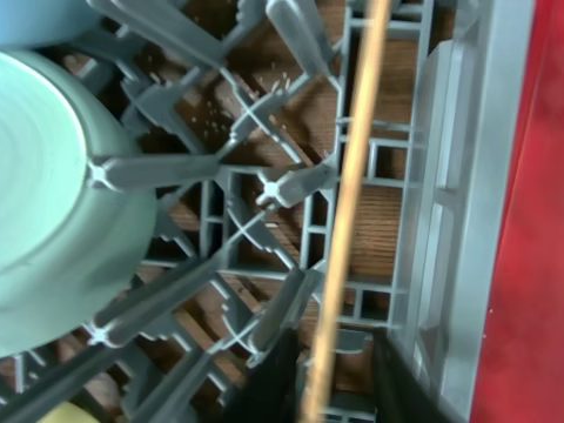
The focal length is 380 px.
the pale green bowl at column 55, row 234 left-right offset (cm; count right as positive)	-8.7
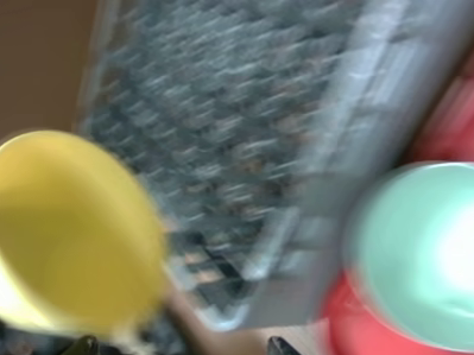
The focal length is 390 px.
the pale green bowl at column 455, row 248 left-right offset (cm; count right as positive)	+19.9
